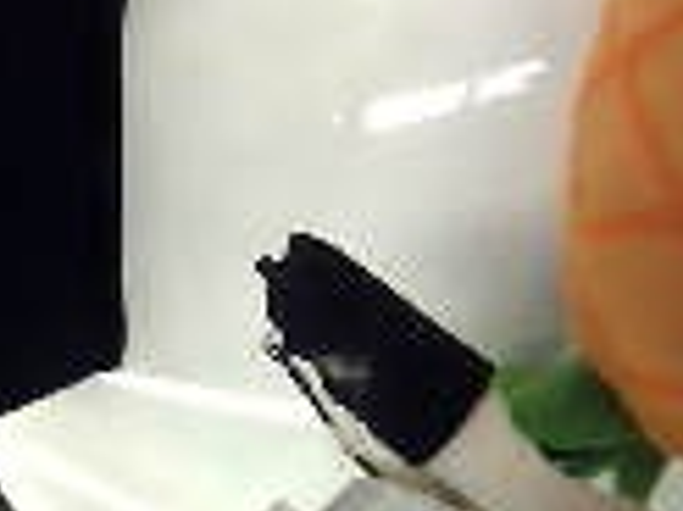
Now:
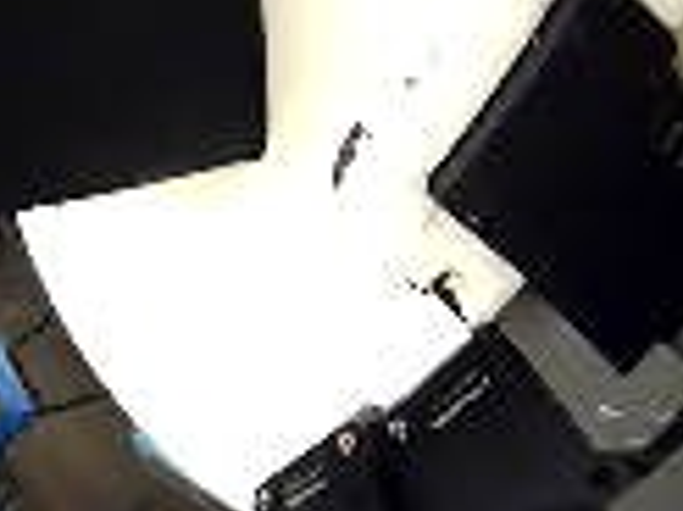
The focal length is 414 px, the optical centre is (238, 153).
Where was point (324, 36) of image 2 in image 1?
[196, 239]
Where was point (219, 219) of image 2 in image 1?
[81, 411]
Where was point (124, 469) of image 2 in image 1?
hidden
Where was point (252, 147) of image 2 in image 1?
[95, 369]
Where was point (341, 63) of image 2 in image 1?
[217, 292]
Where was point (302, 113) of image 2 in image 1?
[164, 339]
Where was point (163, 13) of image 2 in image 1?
out of view
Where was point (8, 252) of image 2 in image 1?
out of view
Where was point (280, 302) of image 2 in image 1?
out of view
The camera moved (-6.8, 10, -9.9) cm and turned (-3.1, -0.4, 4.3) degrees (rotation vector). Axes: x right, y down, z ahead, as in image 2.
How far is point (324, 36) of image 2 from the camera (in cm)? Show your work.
In image 1: (196, 239)
Lens distortion: small
Without the rotation = (196, 239) rotated by (3.1, 0.4, -4.3) degrees = (205, 219)
Parallax in y = 219 - 36 = 183 px
Pixels from centre = 219 - 153 = 66 px
Depth = (focal length · move down - pixels from centre · move ahead) / parallax = (414 · 10 - 66 · (-9.9)) / 183 = (4140 - (-653.4)) / 183 = 4793.4 / 183 = 26.2 cm
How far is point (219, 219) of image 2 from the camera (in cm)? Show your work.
In image 1: (81, 411)
Lens distortion: too large to triangulate
Estimated depth ≈ 32.9 cm
